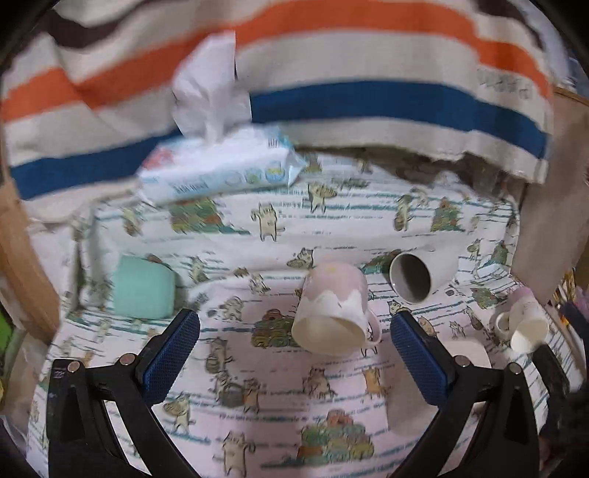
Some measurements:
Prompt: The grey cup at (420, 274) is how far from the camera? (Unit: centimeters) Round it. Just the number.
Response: 35

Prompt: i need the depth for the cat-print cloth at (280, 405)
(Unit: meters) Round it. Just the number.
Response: 0.20

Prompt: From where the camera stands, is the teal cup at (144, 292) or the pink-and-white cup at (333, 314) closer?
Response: pink-and-white cup

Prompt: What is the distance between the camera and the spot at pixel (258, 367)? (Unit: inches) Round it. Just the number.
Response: 9

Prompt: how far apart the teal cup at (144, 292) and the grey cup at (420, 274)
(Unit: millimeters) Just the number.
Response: 434

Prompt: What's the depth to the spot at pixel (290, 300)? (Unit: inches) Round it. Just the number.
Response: 13

